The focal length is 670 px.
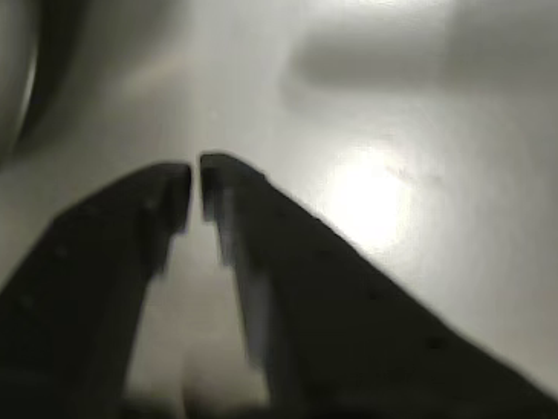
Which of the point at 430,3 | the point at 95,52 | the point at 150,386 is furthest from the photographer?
the point at 150,386

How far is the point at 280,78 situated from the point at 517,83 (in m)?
0.052

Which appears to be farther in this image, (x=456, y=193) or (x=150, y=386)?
(x=150, y=386)

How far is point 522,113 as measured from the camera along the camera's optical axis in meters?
0.119

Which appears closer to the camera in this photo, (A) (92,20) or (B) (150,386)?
(A) (92,20)

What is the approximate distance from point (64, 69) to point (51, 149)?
0.098 feet

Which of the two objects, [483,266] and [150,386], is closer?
[483,266]

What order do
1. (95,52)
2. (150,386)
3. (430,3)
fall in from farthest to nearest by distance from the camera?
1. (150,386)
2. (95,52)
3. (430,3)

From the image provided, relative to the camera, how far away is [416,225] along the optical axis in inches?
5.65

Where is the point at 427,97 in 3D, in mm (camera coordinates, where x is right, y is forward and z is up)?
(30, 127, 22)

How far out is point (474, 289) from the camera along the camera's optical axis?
14.4 cm

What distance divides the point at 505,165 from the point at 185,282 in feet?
0.333

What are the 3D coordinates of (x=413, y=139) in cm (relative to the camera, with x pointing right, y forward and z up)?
(2.8, 13.4, 1.4)

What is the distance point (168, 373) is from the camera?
0.711 feet

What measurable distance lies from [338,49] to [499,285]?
0.204 feet

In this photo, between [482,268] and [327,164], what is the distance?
42 millimetres

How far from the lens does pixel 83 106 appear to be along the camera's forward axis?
0.174m

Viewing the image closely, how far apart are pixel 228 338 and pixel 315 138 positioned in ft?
0.249

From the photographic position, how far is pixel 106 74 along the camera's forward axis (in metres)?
0.164

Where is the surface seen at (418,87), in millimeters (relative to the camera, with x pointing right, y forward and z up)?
(28, 127, 24)

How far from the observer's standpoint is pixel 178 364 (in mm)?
212

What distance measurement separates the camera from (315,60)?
0.135 metres

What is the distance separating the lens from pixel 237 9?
137mm
